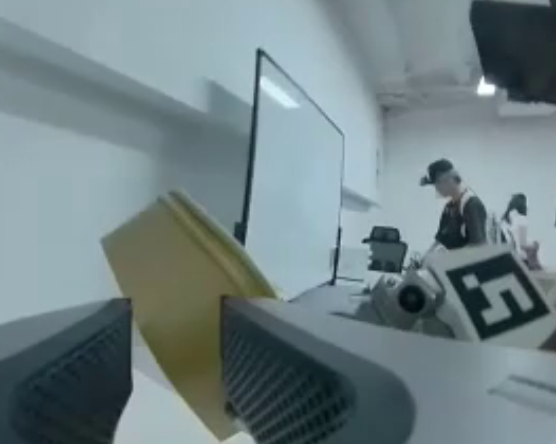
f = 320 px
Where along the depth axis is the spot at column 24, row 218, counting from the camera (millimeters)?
609 millimeters.

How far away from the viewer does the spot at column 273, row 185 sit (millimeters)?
1097 millimeters.

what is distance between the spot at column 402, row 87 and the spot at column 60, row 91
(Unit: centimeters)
441.1 centimeters.

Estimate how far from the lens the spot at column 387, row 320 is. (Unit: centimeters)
21.4 centimeters.

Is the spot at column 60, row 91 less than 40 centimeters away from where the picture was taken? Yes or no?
No.

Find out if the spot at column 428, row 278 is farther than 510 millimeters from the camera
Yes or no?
No.

